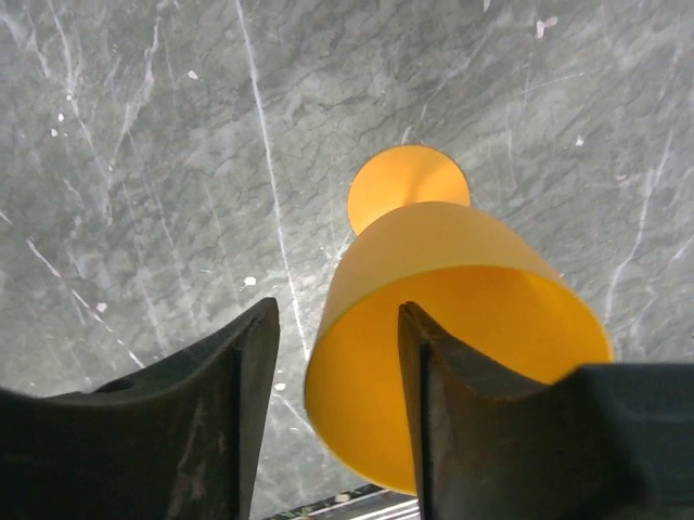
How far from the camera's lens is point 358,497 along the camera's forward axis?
39.8 centimetres

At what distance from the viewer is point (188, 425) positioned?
69 mm

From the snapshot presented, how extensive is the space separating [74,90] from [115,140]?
0.107 feet

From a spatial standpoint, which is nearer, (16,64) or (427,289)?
(427,289)

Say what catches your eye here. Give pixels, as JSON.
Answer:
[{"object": "orange wine glass", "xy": [455, 249]}]

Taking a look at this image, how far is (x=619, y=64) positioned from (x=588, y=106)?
0.025m

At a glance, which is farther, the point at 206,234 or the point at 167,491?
the point at 206,234

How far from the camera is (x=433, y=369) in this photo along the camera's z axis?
9.1 cm

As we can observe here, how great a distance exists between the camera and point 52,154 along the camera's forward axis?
255 mm

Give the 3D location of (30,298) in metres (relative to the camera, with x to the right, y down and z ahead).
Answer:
(-0.231, 0.030, 0.300)

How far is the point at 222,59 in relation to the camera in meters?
0.230

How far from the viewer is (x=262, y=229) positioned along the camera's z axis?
27.4 centimetres

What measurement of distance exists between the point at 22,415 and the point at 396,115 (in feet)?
0.755

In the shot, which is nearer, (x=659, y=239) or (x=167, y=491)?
(x=167, y=491)

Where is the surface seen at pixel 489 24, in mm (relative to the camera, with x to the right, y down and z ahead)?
(70, -122, 221)

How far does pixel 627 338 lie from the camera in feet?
1.003

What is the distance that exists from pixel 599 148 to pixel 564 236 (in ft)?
0.186

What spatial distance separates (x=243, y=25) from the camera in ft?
0.732
